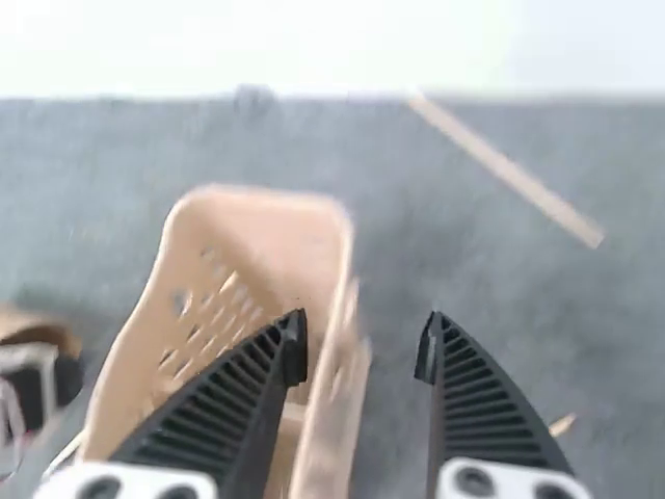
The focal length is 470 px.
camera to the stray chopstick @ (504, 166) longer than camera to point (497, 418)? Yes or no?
yes
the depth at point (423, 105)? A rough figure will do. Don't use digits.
three hundred ninety-eight millimetres
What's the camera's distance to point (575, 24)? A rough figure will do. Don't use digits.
three hundred fifty millimetres
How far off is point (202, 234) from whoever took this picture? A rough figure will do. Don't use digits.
two hundred nineteen millimetres
